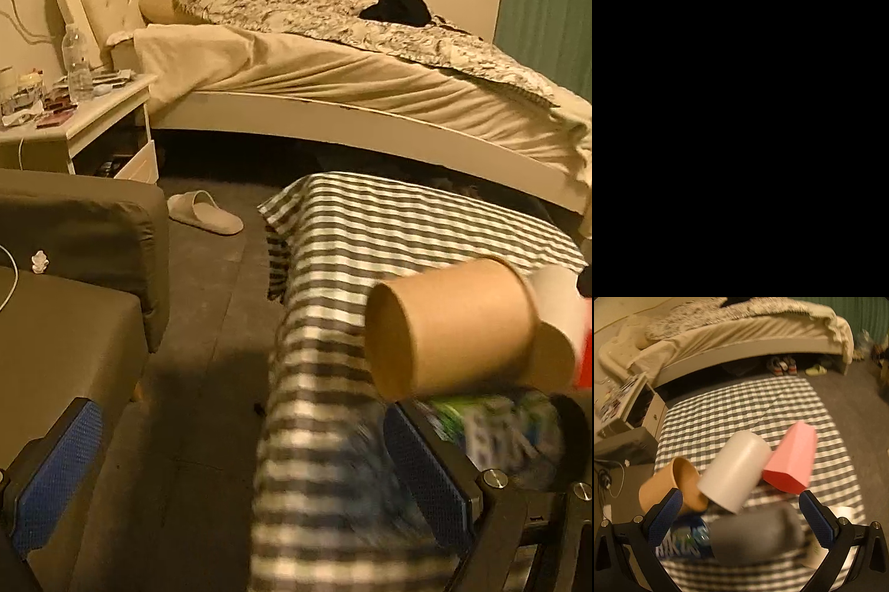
Would you say the blue-labelled bottle located at column 504, row 435 is behind the slipper located at column 206, row 214, depth-wise, from the camera's view? (Y/N)
=> N
Would you say the white nightstand located at column 67, row 134 is behind the brown paper cup located at column 451, row 329, depth-wise, from the camera's view? (Y/N)
=> Y
Would you say the bed located at column 373, row 69 is behind the spot at column 129, row 249, depth-wise, from the camera's view? (Y/N)
=> Y
Would you say the spot at column 336, row 51 is behind the spot at column 90, row 182, depth-wise, from the camera's view? (Y/N)
=> Y
Would you say the spot at column 131, row 107 is behind the spot at column 126, row 518, depth-wise, from the camera's view? (Y/N)
=> Y
